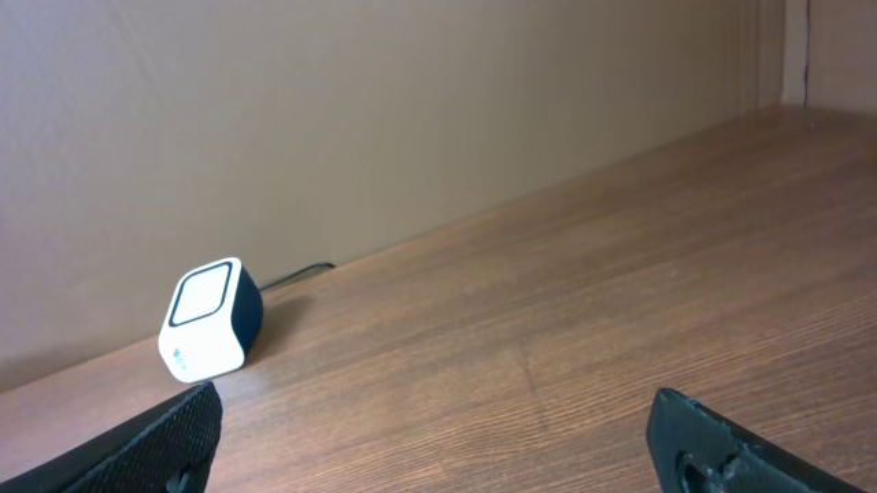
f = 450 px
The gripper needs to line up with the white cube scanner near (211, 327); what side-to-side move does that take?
The left-right offset of the white cube scanner near (211, 327) with respect to the end effector is 23.8 centimeters left.
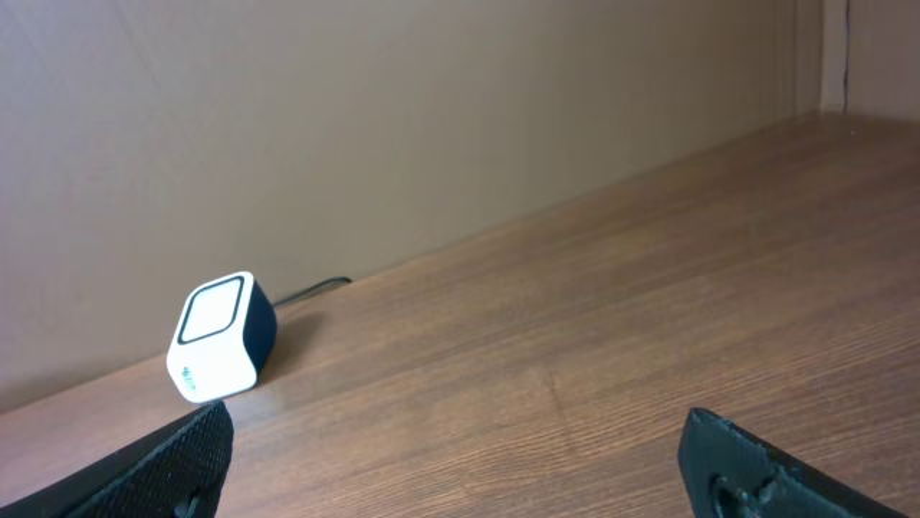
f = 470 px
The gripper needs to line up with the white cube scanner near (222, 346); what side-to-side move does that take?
The left-right offset of the white cube scanner near (222, 346) with respect to the end effector is 23.8 centimeters left.
